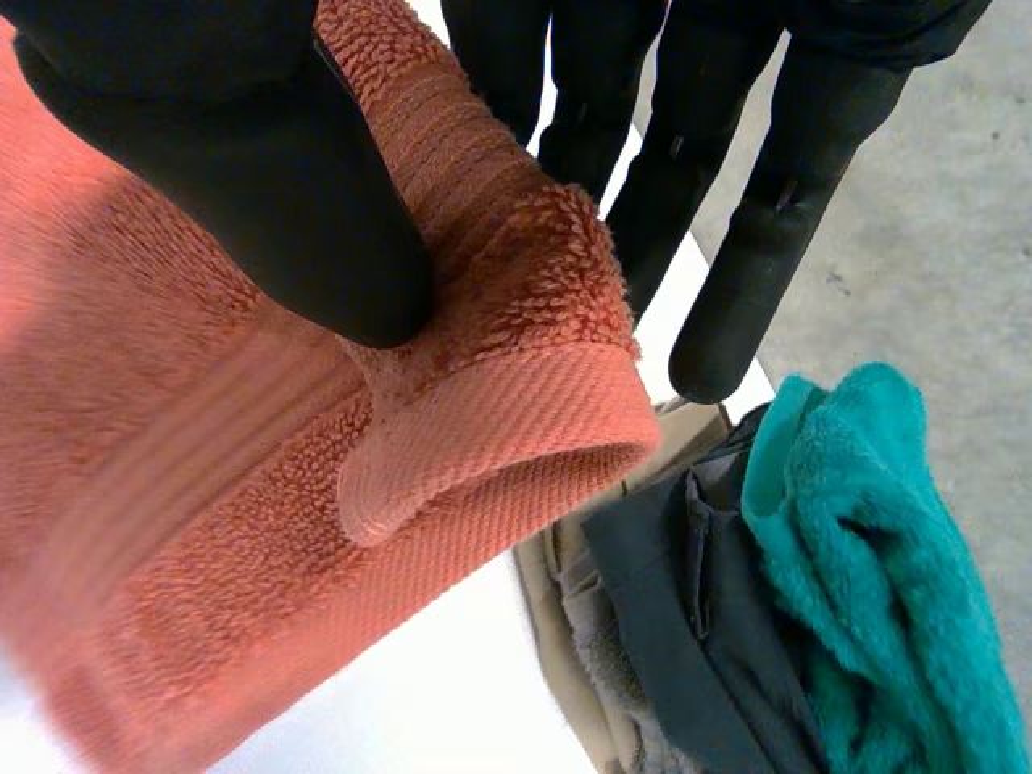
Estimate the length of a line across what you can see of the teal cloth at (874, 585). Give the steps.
Actual size ~ 6.3 cm
Edge pixels: (790, 614), (969, 554)
Apparent size = sqrt((969 - 790)**2 + (614 - 554)**2) = 189 px
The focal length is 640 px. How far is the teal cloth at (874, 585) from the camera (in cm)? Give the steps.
Distance = focal length * actual size / apparent size = 640 * 6.3 / 189 = 21.3 cm
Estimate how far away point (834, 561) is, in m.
0.222
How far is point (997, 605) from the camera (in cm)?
63.8
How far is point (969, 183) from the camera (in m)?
0.532
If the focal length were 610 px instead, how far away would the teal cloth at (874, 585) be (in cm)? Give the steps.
Distance = focal length * actual size / apparent size = 610 * 6.3 / 189 = 20.3 cm
